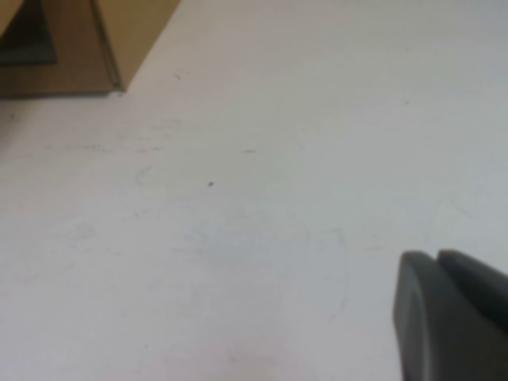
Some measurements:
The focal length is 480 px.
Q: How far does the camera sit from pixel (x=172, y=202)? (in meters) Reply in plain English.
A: Somewhere near 0.290 m.
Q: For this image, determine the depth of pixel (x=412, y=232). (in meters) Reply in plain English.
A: Approximately 0.259 m.
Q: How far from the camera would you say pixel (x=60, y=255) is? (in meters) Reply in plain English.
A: It's 0.264 m away.
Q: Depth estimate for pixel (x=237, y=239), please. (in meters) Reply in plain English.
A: 0.264 m or so.
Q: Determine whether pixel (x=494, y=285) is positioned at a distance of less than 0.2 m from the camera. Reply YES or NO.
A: YES
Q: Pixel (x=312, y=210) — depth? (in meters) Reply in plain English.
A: Depth: 0.277 m.
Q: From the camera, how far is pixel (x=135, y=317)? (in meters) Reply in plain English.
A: Roughly 0.230 m from the viewpoint.
